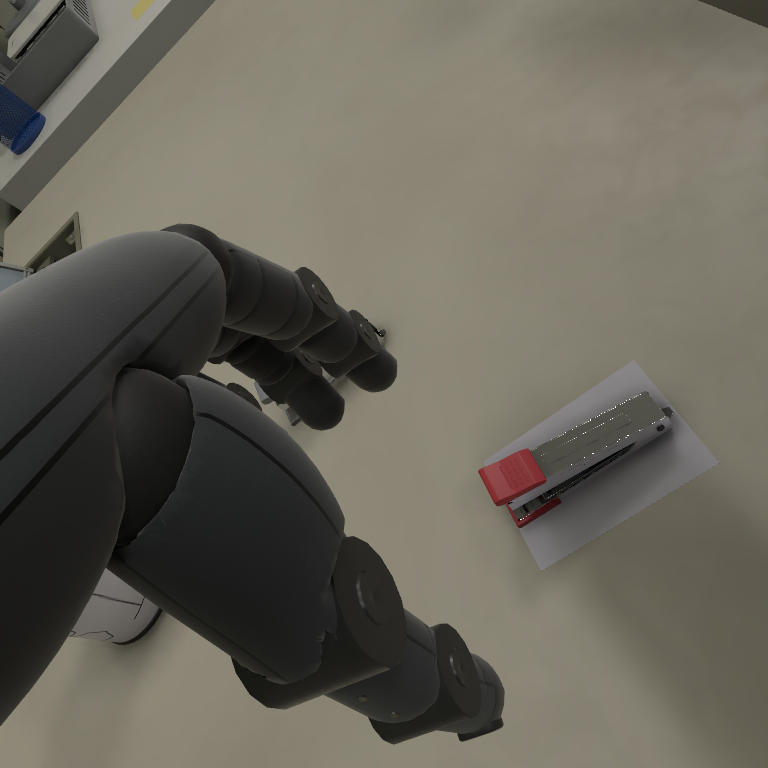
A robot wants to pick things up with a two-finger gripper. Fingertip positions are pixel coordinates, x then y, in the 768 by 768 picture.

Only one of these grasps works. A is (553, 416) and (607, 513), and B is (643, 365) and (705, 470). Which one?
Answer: A

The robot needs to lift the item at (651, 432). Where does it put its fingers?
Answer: [[559, 429], [602, 495]]

